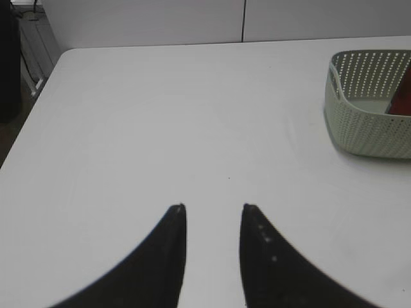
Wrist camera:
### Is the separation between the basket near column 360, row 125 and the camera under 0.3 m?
No.

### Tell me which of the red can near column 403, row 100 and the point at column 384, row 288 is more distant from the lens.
Out of the red can near column 403, row 100 and the point at column 384, row 288, the one further from the camera is the red can near column 403, row 100.

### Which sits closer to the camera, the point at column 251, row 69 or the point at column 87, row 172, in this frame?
Comparing the point at column 251, row 69 and the point at column 87, row 172, the smaller distance from the camera belongs to the point at column 87, row 172.

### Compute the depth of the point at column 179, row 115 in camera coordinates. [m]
From the viewpoint of this photo, the point at column 179, row 115 is 0.502 m away.

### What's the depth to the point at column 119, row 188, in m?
The point at column 119, row 188 has a depth from the camera of 0.404 m.

